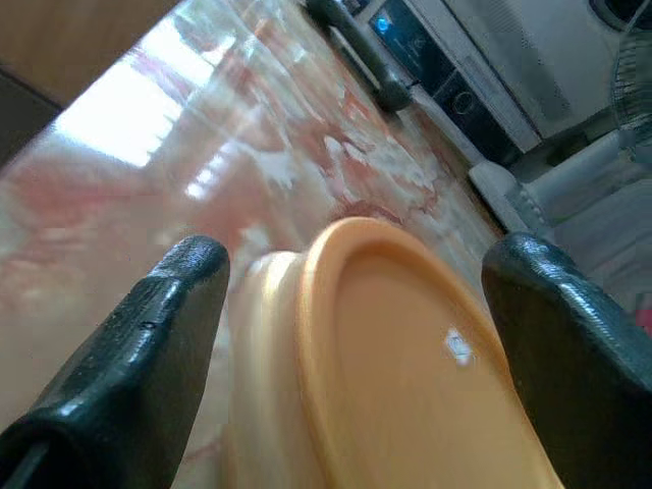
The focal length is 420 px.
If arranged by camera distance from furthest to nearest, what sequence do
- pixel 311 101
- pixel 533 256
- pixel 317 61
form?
pixel 317 61 → pixel 311 101 → pixel 533 256

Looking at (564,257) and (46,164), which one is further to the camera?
(46,164)

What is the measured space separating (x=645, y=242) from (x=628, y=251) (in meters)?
0.033

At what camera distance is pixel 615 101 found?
0.640 meters

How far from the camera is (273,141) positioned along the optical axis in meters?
0.260

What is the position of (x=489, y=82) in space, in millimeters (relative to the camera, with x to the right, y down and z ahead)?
(377, -381, 938)

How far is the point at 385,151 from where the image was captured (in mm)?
442

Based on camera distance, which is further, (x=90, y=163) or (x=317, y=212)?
(x=317, y=212)

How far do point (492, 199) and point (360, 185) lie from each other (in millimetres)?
462

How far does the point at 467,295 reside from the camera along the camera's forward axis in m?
0.181

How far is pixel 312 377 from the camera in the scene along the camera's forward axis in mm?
87

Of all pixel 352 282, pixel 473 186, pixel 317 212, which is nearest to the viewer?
pixel 352 282

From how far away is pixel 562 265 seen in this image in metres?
0.080

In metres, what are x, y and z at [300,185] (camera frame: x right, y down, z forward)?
(-0.017, -0.037, 0.253)

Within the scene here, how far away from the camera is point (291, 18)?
1.539 feet

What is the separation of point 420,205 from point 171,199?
301mm

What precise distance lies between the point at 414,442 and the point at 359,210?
0.654 feet

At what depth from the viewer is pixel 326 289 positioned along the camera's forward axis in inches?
4.25

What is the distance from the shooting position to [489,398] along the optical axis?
160mm

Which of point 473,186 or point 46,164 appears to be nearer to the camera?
point 46,164

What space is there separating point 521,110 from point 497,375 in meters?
1.001

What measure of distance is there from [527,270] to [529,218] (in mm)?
688

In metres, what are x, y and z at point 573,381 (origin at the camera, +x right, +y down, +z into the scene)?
(0.041, 0.023, 0.067)
